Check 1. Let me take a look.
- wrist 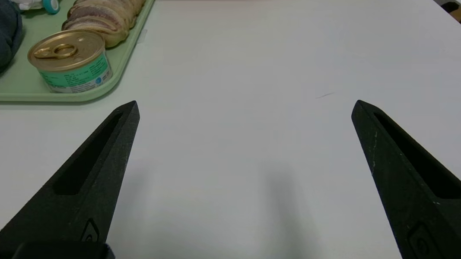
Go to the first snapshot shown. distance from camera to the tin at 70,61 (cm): 23.2
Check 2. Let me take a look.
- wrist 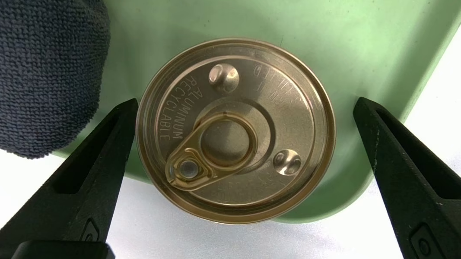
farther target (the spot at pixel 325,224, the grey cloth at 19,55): spot at pixel 325,224
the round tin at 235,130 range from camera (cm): 10.3
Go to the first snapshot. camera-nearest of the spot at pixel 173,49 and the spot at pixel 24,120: spot at pixel 24,120
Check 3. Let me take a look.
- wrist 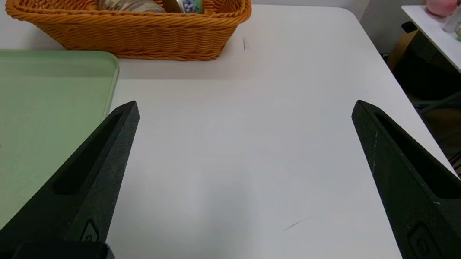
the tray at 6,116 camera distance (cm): 31.8
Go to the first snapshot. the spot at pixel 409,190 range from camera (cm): 8.8
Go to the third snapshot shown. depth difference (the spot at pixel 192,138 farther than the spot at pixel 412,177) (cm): 24.0
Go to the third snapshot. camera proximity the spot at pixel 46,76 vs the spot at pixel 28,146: spot at pixel 28,146
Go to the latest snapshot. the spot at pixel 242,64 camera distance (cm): 41.8
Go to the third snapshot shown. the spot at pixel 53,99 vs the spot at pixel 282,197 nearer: spot at pixel 282,197
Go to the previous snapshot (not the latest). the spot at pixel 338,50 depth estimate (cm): 12.4
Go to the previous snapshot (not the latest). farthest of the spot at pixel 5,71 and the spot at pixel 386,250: spot at pixel 386,250
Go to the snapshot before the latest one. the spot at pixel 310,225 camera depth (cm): 15.4
